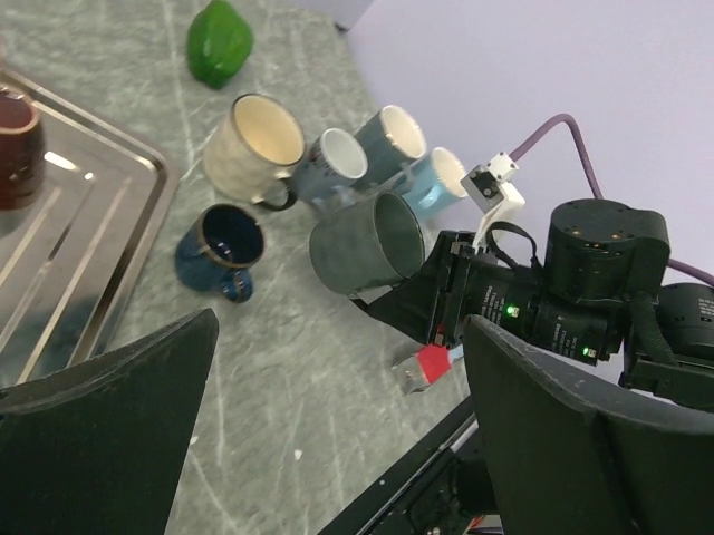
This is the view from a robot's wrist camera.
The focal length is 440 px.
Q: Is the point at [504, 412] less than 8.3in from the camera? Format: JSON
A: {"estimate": true}
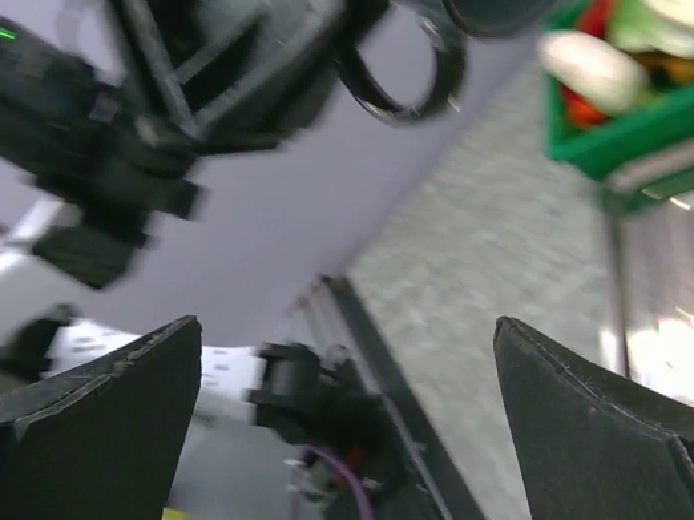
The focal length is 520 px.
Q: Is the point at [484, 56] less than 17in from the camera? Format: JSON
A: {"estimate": false}
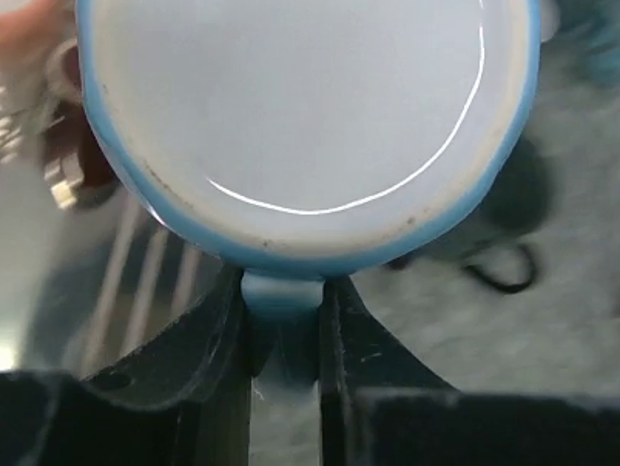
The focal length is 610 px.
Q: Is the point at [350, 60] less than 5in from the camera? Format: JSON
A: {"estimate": true}
